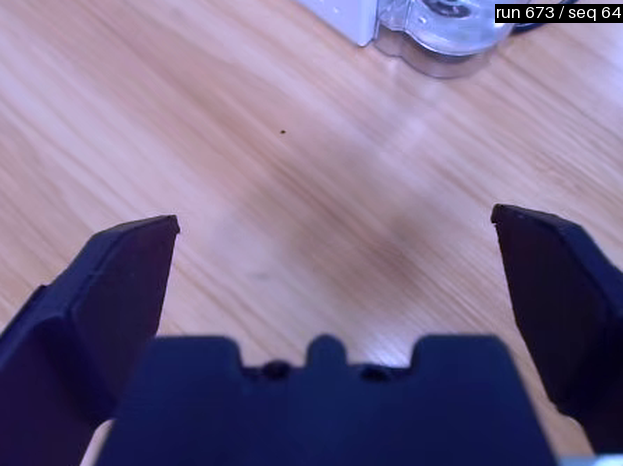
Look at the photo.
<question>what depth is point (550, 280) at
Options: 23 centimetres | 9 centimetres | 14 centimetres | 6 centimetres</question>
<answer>9 centimetres</answer>
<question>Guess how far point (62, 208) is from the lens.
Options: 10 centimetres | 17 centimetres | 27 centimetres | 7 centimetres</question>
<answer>27 centimetres</answer>
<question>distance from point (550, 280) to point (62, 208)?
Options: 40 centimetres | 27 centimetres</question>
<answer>27 centimetres</answer>
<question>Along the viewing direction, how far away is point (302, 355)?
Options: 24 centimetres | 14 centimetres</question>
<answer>24 centimetres</answer>
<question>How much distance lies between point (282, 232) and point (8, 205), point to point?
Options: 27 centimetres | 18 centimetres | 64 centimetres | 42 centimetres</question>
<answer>18 centimetres</answer>
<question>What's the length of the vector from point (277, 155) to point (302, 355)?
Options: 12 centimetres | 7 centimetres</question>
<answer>12 centimetres</answer>
